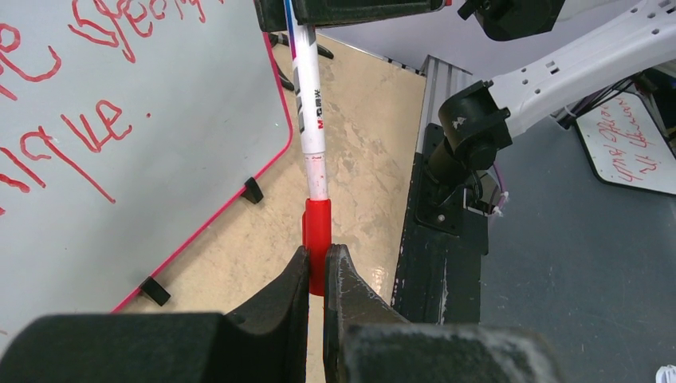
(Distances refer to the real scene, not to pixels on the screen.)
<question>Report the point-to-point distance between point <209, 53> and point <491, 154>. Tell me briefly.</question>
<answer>Around 0.331 meters, point to point.</answer>
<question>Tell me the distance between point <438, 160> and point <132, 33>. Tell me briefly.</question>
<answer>Looks like 0.381 meters.</answer>
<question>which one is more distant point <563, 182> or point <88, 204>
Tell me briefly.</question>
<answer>Point <563, 182> is the more distant one.</answer>
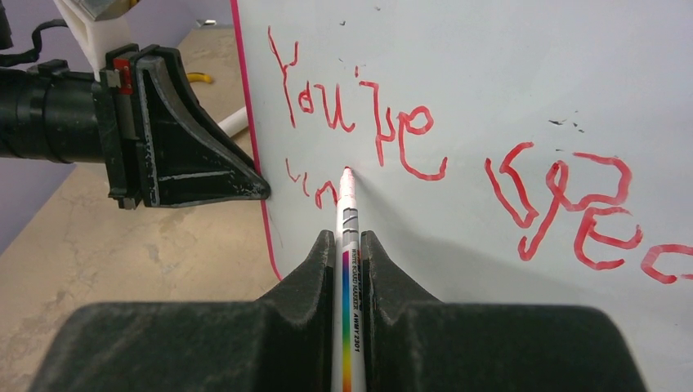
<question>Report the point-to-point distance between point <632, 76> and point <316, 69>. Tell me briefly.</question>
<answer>Around 0.138 meters, point to point.</answer>
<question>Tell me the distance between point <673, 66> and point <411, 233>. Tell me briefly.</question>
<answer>Looks like 0.118 meters.</answer>
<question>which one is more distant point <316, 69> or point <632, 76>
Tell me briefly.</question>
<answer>Point <316, 69> is the more distant one.</answer>
